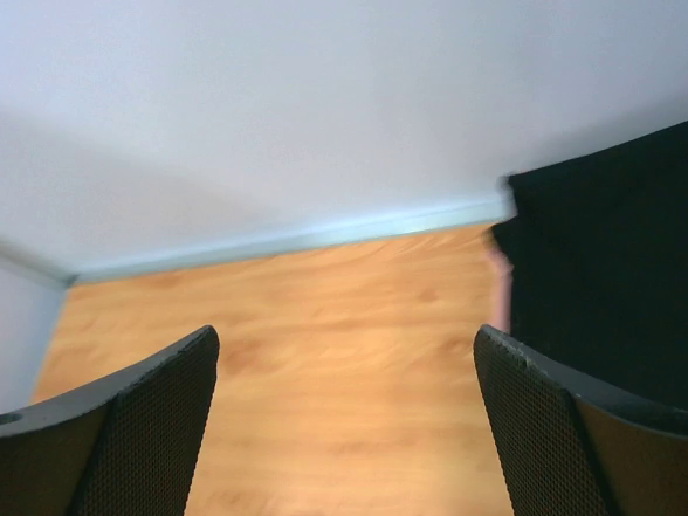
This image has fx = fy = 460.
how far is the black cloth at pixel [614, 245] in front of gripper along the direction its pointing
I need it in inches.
around 6.8 inches

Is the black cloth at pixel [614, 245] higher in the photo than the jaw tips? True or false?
true

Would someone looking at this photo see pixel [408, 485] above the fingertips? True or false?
false

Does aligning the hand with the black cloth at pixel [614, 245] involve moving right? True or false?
true

